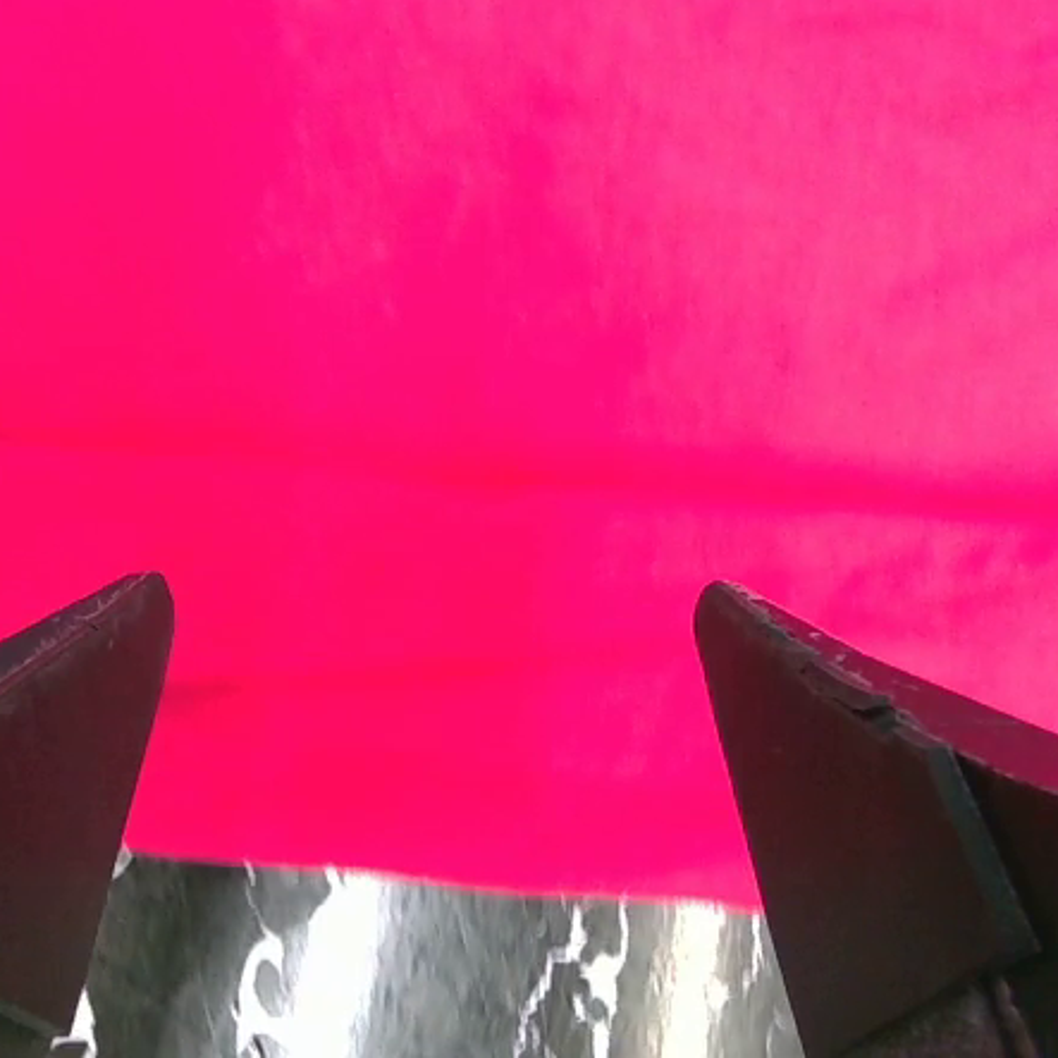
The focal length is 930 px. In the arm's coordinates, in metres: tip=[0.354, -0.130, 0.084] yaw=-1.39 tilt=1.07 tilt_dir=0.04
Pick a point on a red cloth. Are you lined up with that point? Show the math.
Red cloth: pixel (445, 287)
Spot straight below the gripper: (359, 631)
Error right in the picture ≈ 0.019 m
Error up in the picture ≈ 0.088 m
Picture right, in the arm's axes = (cos(yaw), sin(yaw)) = (cos(-1.39), sin(-1.39)) = (0.180, -0.984)
Picture up, in the arm's axes = (-sin(yaw), cos(yaw)) = (0.984, 0.180)
Move = error right × picture right + error up × picture up = 0.019 × (0.180, -0.984) + 0.088 × (0.984, 0.180) = (0.090, -0.003) m
Goal = tip + move = (0.354, -0.130) + (0.090, -0.003) = (0.444, -0.133) m
Length of the move = √(0.090² + (-0.003)²) = 0.090 m
Lined up (within 0.02 m)? 0.090 ≥ 0.02, so no
